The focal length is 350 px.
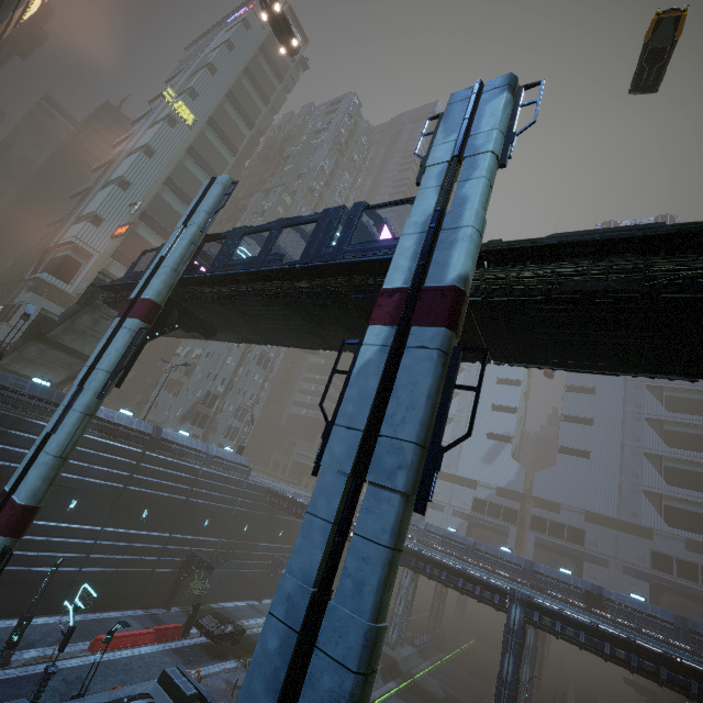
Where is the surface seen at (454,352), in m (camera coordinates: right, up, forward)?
(2.18, -0.01, 7.45)

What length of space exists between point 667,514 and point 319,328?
6702cm

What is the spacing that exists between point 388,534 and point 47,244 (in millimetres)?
58264

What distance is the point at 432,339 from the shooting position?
750 cm

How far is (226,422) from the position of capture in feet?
171

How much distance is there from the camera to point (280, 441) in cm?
7288

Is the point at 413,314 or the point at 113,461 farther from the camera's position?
the point at 113,461

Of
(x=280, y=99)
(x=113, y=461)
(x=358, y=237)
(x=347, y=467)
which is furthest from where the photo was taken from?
(x=280, y=99)

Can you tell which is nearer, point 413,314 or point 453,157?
point 413,314

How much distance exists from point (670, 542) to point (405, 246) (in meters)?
68.7

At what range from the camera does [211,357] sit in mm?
51812

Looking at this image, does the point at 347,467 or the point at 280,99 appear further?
the point at 280,99

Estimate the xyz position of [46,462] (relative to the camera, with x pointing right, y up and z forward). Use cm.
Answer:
(-1154, -422, 1331)

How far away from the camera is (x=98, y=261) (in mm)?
41156

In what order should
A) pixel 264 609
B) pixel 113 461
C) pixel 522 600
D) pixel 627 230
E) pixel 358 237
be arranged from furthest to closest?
pixel 264 609 > pixel 113 461 > pixel 522 600 > pixel 358 237 > pixel 627 230

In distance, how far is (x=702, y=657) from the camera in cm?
2933

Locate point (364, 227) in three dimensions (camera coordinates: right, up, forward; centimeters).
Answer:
(55, 541, 1540)

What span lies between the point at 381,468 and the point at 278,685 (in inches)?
150

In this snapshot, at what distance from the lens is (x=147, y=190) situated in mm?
45812

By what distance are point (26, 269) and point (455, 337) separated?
57216mm

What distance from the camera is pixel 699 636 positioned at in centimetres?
2975

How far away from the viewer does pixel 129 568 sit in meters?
28.8

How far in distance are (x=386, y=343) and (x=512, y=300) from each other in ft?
12.4
